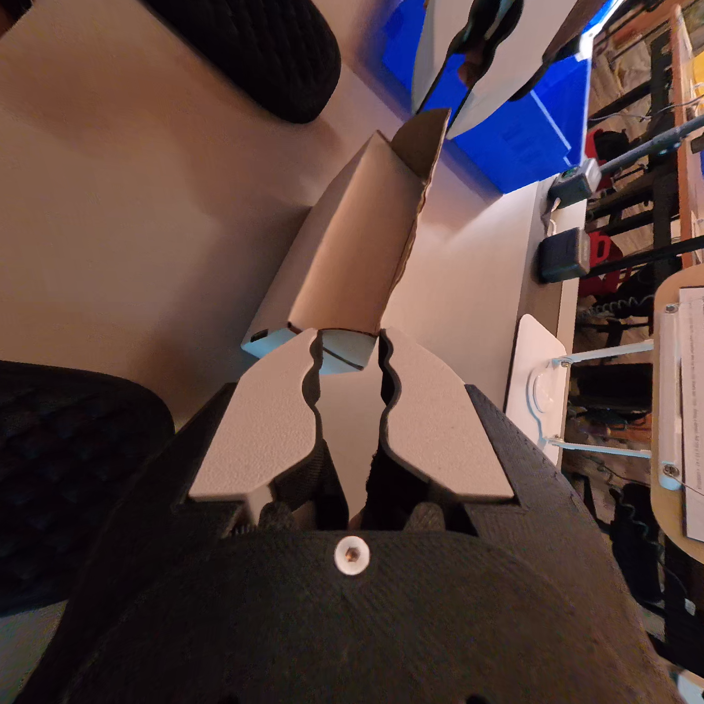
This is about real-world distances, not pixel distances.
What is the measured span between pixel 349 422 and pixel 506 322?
311 millimetres

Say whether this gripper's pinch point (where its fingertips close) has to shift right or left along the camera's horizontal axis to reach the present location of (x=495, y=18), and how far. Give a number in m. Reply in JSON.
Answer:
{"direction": "right", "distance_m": 0.089}

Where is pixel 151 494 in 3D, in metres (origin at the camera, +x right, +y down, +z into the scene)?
(-0.042, 0.030, 0.062)

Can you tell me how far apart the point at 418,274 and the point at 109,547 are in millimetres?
351

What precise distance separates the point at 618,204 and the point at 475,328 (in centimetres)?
249.6

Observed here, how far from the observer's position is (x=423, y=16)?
0.30 meters

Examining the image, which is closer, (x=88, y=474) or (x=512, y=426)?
(x=512, y=426)

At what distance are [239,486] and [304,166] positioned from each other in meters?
0.30

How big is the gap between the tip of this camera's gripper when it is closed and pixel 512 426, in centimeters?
8.3

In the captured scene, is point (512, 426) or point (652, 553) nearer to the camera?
point (512, 426)

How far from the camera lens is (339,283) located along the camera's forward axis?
0.17 metres

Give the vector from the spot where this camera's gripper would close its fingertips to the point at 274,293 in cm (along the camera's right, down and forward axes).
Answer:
(-5.6, -3.4, 6.9)

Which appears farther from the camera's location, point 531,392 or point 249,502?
point 531,392

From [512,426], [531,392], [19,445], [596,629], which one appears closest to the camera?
[596,629]

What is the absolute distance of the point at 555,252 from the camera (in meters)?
0.50

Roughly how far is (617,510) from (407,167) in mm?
1727

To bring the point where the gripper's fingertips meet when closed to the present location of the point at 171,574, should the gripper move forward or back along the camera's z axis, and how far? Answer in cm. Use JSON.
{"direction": "back", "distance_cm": 9.7}

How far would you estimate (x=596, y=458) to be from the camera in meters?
2.27

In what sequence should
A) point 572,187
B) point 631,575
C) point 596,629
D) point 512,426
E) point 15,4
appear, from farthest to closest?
point 631,575, point 572,187, point 15,4, point 512,426, point 596,629

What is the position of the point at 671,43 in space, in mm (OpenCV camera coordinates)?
(1956, -1889, 1806)

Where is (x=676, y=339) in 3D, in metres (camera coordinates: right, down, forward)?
(0.374, -0.015, 0.340)

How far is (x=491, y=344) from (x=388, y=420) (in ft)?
1.30

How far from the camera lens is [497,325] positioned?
0.44m

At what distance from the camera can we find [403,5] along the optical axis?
29.4cm

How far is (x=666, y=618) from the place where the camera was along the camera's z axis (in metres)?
1.04

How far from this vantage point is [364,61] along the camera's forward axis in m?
0.34

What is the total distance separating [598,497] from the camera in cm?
217.3
